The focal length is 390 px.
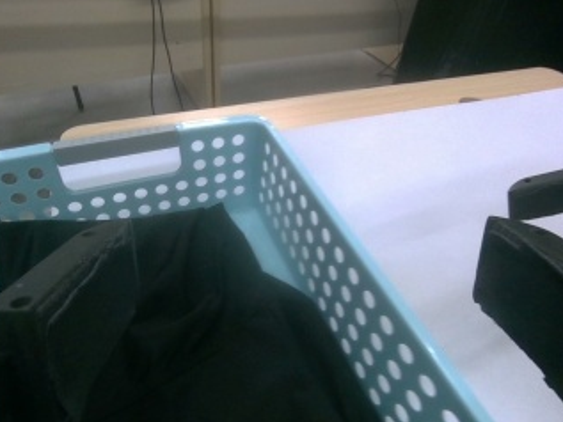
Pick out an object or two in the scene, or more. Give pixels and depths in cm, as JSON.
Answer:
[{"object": "basket wall", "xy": [354, 291], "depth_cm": 20.3}, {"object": "cloth", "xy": [231, 337], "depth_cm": 21.9}]

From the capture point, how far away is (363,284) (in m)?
0.195

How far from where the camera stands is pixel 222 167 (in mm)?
293

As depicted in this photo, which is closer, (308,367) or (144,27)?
(308,367)

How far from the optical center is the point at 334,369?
0.208 meters

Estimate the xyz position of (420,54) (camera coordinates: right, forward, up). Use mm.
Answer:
(549, 1546, 625)

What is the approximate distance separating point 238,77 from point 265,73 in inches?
6.02

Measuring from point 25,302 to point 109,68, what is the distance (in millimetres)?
1450

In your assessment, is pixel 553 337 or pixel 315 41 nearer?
pixel 553 337

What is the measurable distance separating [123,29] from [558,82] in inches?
47.49

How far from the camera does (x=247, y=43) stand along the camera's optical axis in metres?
1.505

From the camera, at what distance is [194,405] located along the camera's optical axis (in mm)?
191

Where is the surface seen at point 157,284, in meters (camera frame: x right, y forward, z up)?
(-0.072, 0.219, -0.042)

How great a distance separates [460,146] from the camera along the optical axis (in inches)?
17.25

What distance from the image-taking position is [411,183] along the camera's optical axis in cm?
38.0

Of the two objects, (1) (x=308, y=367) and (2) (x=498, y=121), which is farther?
(2) (x=498, y=121)

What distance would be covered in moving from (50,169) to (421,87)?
1.727ft

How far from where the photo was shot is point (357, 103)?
0.532 metres
